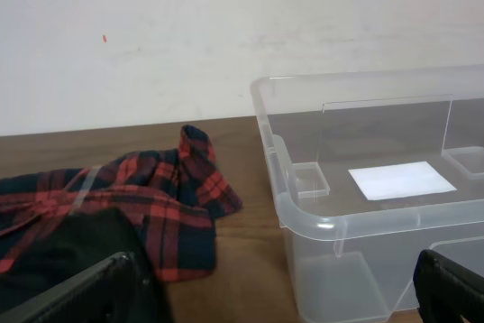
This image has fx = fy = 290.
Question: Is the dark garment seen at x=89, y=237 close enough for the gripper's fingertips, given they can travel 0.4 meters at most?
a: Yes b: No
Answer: a

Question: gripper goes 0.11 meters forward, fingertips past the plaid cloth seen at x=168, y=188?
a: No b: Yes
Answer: a

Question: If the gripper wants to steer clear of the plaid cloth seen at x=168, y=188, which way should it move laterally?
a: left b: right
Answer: b

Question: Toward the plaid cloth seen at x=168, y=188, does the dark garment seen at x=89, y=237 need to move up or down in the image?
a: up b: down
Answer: a

